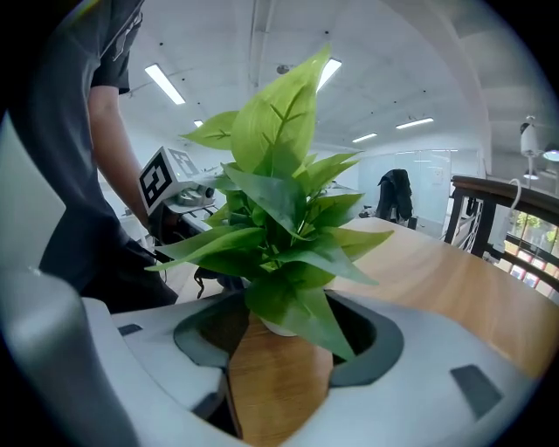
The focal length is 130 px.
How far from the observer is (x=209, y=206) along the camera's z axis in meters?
0.195

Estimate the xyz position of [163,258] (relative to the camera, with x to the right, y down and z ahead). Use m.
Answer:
(-0.193, 0.054, 0.170)

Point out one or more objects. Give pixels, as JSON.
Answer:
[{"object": "pot", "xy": [277, 327]}, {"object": "leaf", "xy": [301, 317]}]

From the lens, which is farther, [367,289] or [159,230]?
[367,289]

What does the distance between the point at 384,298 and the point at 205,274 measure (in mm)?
288

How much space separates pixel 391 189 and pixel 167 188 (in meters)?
2.064

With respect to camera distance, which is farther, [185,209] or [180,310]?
[185,209]

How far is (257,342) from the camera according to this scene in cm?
12.8

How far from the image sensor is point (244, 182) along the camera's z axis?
0.264ft

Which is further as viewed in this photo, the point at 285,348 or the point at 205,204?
the point at 205,204

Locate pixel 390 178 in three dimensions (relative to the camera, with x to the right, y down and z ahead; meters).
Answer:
(1.364, -0.595, 1.316)

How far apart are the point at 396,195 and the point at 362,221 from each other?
143.6 centimetres

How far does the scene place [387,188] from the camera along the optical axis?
1.410 metres

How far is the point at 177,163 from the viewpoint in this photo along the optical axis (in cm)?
13.4

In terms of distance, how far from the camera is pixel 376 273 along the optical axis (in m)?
0.232

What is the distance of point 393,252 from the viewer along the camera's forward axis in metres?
0.302

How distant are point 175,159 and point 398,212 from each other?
228.2 centimetres

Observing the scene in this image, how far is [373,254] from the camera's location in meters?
0.305
